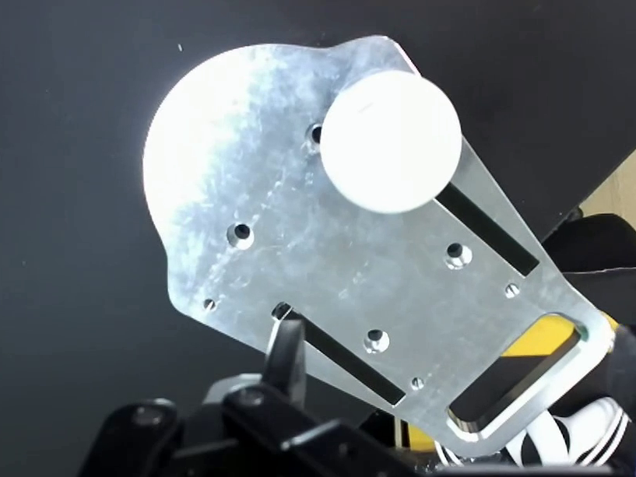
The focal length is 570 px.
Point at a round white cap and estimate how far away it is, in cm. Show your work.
Position in the image: (391, 132)
Opposite edges: (331, 178), (452, 106)
Size in pixels = √((452 - 331)² + (178 - 106)²) = 141 px
Physical size ≈ 5.4 cm
Depth = focal length · physical size / size in pixels = 570 · 5.4 / 141 = 21.8 cm
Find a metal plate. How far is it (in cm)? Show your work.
Position in the image: (342, 261)
Opposite edges: (201, 64), (495, 451)
Size in pixels = √((495 - 201)² + (451 - 64)²) = 486 px
Physical size ≈ 28.7 cm
Depth = focal length · physical size / size in pixels = 570 · 28.7 / 486 = 33.7 cm
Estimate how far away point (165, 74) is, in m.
0.305
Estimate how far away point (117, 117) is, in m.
0.313
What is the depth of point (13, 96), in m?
0.309
